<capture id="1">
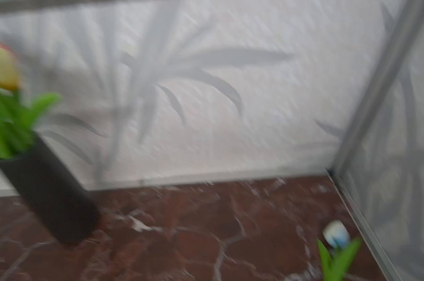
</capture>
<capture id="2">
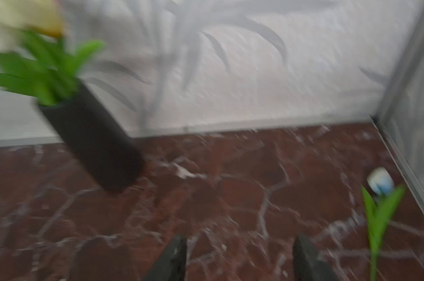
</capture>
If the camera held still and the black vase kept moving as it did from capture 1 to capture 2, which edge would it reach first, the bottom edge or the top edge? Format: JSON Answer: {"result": "the top edge"}
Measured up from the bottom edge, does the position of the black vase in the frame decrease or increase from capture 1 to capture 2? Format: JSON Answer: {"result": "increase"}
